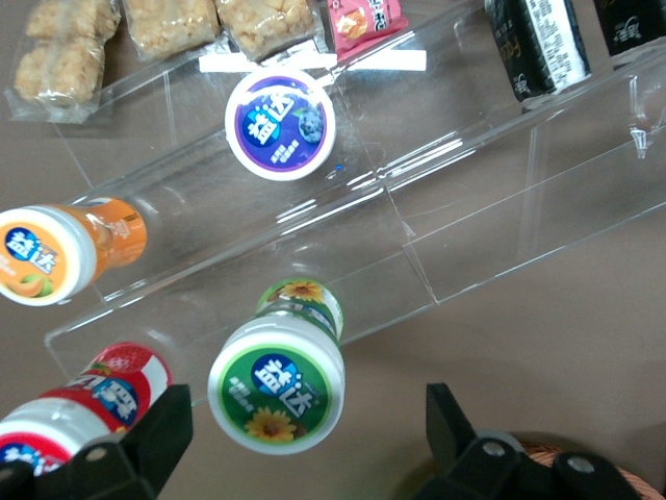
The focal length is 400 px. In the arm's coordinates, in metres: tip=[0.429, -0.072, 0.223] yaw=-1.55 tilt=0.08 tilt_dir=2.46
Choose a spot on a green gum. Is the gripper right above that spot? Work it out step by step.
Green gum: pixel (279, 379)
Spot straight below the gripper: (313, 385)
Error right in the image: about -0.013 m
Error up in the image: about 0.002 m
Image right, in the arm's axes = (cos(yaw), sin(yaw)) = (cos(-1.55), sin(-1.55)) = (0.021, -1.000)
Image up, in the arm's axes = (-sin(yaw), cos(yaw)) = (1.000, 0.021)
Move = error right * image right + error up * image up = -0.013 * (0.021, -1.000) + 0.002 * (1.000, 0.021) = (0.002, 0.013) m
New position = tip + move = (0.429, -0.072) + (0.002, 0.013) = (0.431, -0.059) m
Length of the move = sqrt(0.002^2 + 0.013^2) = 0.013 m
Lined up (within 0.02 m)? 0.013 < 0.02, so yes
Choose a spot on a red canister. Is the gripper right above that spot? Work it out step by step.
Red canister: pixel (88, 410)
Spot straight below the gripper: (313, 385)
Error right in the image: about -0.106 m
Error up in the image: about -0.023 m
Image right, in the arm's axes = (cos(yaw), sin(yaw)) = (cos(-1.55), sin(-1.55)) = (0.021, -1.000)
Image up, in the arm's axes = (-sin(yaw), cos(yaw)) = (1.000, 0.021)
Move = error right * image right + error up * image up = -0.106 * (0.021, -1.000) + (-0.023) * (1.000, 0.021) = (-0.025, 0.106) m
New position = tip + move = (0.429, -0.072) + (-0.025, 0.106) = (0.404, 0.034) m
Length of the move = sqrt((-0.025)^2 + 0.106^2) = 0.109 m
Lined up (within 0.02 m)? 0.109 >= 0.02, so no
